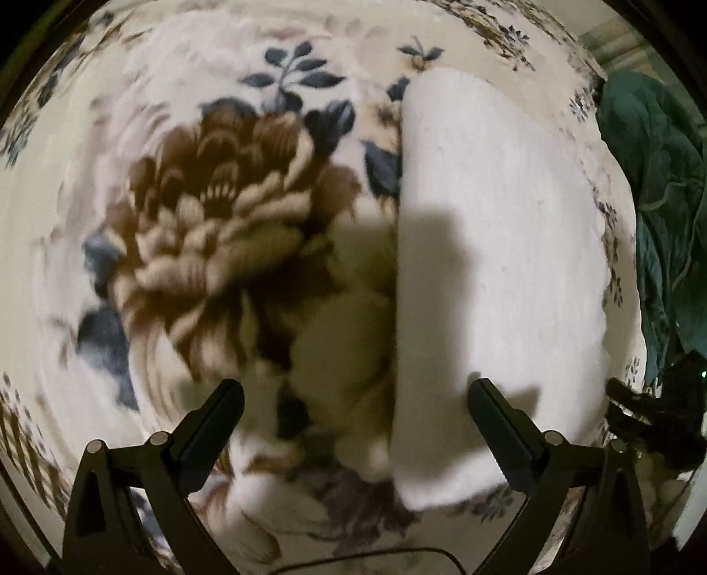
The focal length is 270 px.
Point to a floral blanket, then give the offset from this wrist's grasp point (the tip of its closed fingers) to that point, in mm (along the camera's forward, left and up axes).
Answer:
(212, 199), offset (-11, 73, 87)

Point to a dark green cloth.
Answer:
(654,199)

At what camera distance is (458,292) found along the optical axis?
0.415 feet

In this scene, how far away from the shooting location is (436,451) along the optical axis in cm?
12.1

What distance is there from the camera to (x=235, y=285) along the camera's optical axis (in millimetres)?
123

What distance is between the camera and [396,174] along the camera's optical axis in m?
0.150

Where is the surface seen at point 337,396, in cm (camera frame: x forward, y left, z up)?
(13.5, 0.9, -4.9)

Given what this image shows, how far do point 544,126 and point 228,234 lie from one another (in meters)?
0.320

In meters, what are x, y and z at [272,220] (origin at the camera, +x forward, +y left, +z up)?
(0.129, 0.042, 0.041)

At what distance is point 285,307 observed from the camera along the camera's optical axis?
0.427 feet

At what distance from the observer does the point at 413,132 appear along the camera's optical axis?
5.42 inches

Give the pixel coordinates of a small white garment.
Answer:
(499,248)

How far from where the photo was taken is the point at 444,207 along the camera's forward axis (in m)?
0.129

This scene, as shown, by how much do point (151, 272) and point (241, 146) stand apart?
8.3cm

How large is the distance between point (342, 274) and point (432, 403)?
3.10 inches

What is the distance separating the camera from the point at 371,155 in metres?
0.145
